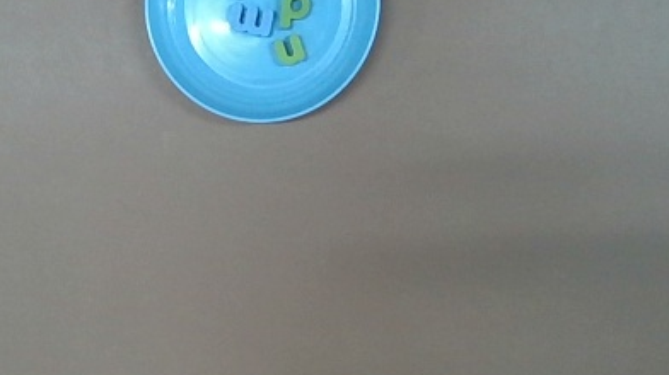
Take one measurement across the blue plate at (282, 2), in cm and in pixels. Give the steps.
True span ≈ 19.8 cm
Endpoints: (145, 2), (379, 2)
Span in the image = 379 - 145 = 234 px
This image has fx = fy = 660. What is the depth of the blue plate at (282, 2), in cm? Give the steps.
Depth = focal length × true span / span in the image = 660 × 19.8 / 234 = 55.8 cm
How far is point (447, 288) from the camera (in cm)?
60.8
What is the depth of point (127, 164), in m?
0.61
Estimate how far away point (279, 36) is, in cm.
57.9
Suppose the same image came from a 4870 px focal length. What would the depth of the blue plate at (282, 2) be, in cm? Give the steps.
Depth = focal length × true span / span in the image = 4870 × 19.8 / 234 = 412.1 cm
